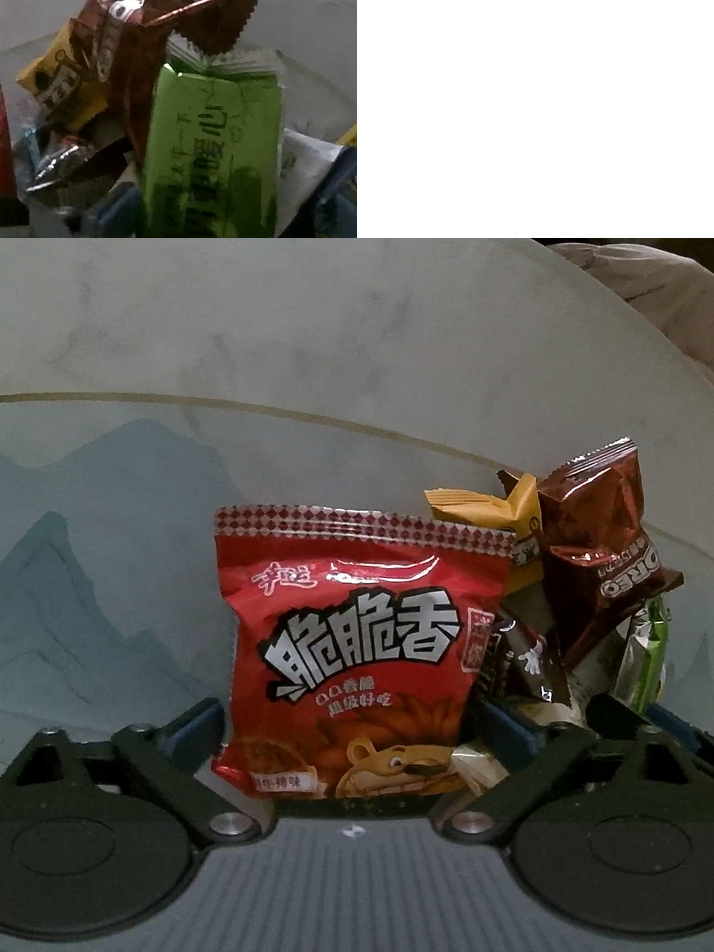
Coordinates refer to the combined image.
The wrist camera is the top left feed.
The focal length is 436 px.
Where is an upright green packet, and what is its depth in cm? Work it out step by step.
Pixel: (212, 171)
Edge pixels: (140, 178), (276, 188)
Span in the image = sqrt((276 - 140)**2 + (188 - 178)**2) = 136 px
Physical span ~ 3.8 cm
Distance from the camera = focal length * physical span / span in the image = 436 * 3.8 / 136 = 12.2 cm
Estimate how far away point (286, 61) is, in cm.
20.0
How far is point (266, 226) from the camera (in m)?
0.116
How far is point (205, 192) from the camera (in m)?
0.116
